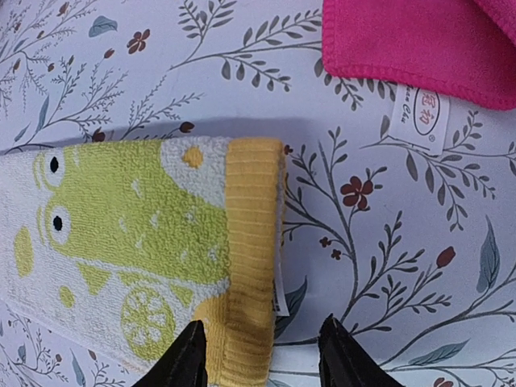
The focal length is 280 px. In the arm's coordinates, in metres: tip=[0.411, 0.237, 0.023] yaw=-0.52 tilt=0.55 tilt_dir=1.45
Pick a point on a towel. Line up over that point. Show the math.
Towel: pixel (131, 239)
Going straight down, the gripper lands at: (265, 328)
Offset right in the image ≈ -0.062 m
Offset up in the image ≈ 0.032 m
Image right, in the arm's axes = (cos(yaw), sin(yaw)) = (cos(-0.52), sin(-0.52)) = (0.868, -0.497)
Image up, in the arm's axes = (-sin(yaw), cos(yaw)) = (0.497, 0.868)
Move = offset right × image right + offset up × image up = -0.062 × (0.868, -0.497) + 0.032 × (0.497, 0.868) = (-0.038, 0.059) m
New position = tip + move = (0.411, 0.237) + (-0.038, 0.059) = (0.373, 0.296) m
Length of the move = √((-0.038)² + 0.059²) = 0.070 m
Lined up already (within 0.02 m)? 0.070 ≥ 0.02, so no
